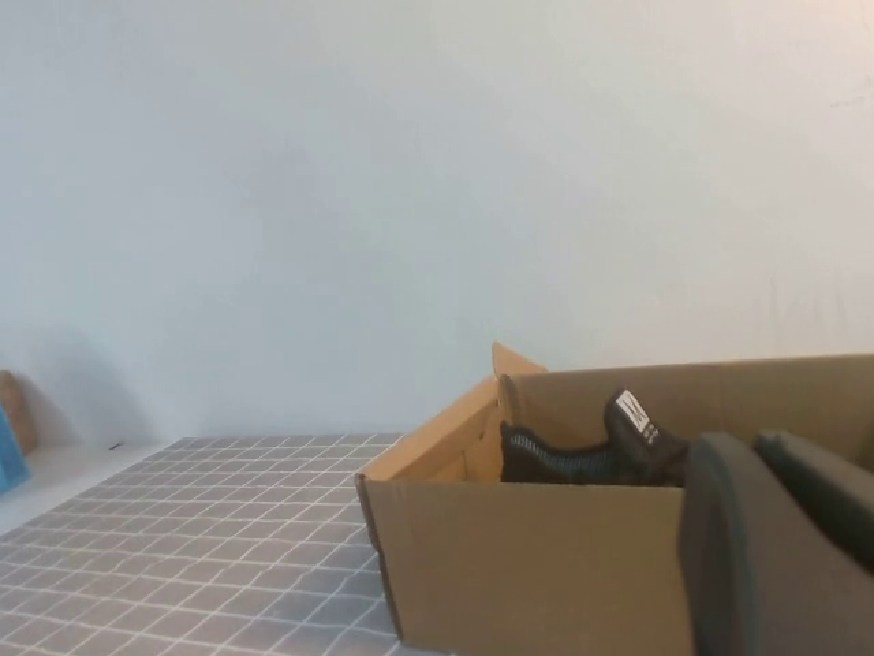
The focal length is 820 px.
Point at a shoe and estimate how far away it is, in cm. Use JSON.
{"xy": [647, 450], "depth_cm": 55.0}
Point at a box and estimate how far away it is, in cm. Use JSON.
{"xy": [499, 570], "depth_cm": 50.6}
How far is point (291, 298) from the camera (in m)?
0.996
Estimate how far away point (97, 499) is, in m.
0.987
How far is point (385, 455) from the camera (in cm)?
58.3
